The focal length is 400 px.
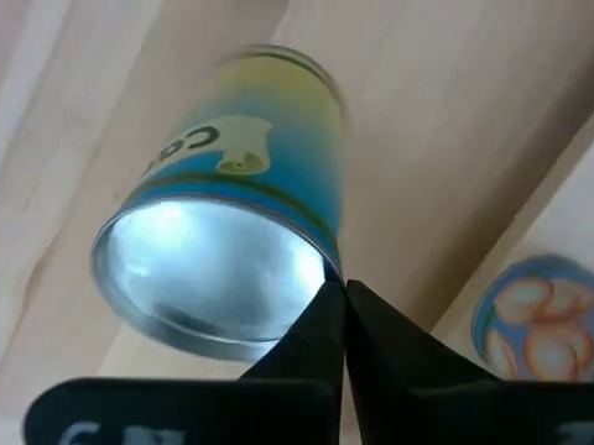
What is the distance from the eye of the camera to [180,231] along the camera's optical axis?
0.115 m

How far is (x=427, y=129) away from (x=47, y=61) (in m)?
0.185

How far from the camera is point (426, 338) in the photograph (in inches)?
2.82

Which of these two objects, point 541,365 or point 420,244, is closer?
point 541,365

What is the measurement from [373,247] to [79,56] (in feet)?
0.570

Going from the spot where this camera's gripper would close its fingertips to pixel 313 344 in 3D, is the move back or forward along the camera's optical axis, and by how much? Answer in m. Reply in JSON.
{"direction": "back", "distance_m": 0.040}

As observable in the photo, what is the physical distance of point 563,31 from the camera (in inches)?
8.02

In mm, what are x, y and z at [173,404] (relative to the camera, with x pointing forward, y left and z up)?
(35, 11, -16)

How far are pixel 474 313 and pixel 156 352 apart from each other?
0.575ft

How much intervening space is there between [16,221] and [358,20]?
7.64 inches

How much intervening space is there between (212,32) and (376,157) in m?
0.101

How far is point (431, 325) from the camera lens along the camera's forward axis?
25.1cm

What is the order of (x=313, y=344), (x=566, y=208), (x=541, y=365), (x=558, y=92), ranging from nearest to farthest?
(x=313, y=344) < (x=541, y=365) < (x=566, y=208) < (x=558, y=92)

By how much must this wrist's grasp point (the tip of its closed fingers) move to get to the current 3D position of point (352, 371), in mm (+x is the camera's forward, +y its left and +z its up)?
(-20, -1, -13)

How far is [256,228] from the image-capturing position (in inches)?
4.48

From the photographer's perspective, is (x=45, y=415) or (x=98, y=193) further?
(x=98, y=193)

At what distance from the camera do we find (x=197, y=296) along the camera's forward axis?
0.404ft

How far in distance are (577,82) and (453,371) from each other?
223 millimetres

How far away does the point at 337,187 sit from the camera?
0.412 feet

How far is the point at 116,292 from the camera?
0.382 ft

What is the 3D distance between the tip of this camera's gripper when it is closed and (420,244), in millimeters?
137

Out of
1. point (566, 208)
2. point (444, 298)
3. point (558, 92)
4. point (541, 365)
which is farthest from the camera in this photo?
point (444, 298)

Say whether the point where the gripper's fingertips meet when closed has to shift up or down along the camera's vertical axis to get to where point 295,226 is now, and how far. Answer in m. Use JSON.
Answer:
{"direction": "up", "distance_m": 0.019}

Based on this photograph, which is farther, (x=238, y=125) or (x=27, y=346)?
(x=27, y=346)

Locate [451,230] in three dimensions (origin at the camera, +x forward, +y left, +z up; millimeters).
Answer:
(231, -90, -5)

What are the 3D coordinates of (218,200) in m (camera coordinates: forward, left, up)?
(0.090, 0.017, 0.005)

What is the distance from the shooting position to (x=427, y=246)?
0.233m
